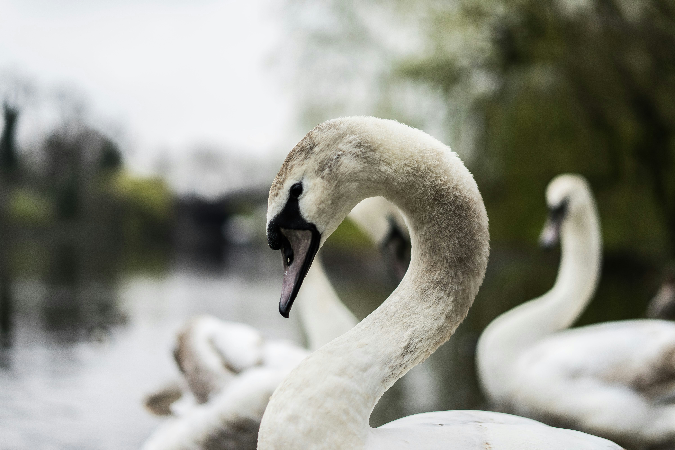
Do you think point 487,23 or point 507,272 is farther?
point 507,272

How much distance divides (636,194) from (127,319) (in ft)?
27.6

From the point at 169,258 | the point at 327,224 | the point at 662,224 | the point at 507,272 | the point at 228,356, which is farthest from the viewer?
the point at 169,258

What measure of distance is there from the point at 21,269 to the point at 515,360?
1076cm

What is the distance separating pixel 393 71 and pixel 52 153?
13772mm

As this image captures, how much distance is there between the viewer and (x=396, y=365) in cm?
133

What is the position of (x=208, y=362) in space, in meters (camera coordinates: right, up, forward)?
(-0.57, -0.61, 2.73)

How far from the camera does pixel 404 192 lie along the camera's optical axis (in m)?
1.35

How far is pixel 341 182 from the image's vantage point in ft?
4.32

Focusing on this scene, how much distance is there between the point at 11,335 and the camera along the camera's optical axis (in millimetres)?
5602

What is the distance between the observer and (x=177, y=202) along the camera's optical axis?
27.8m

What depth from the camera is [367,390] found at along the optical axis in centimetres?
128

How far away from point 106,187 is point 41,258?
9.32m

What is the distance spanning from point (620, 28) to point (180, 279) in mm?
8312

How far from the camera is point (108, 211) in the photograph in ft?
79.5

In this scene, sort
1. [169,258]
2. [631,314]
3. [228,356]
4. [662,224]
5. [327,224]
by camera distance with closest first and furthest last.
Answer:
[327,224] < [228,356] < [631,314] < [662,224] < [169,258]

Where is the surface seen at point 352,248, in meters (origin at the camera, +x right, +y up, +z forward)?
(0.39, -0.63, 16.64)

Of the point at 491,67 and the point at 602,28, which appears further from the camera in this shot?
the point at 491,67

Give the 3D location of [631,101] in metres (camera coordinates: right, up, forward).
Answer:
(4.28, 1.80, 9.09)

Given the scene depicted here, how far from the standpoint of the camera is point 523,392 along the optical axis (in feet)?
10.5

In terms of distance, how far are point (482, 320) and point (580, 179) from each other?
10.8 ft

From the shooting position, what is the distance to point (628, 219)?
10.9 m

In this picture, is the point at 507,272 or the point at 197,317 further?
the point at 507,272
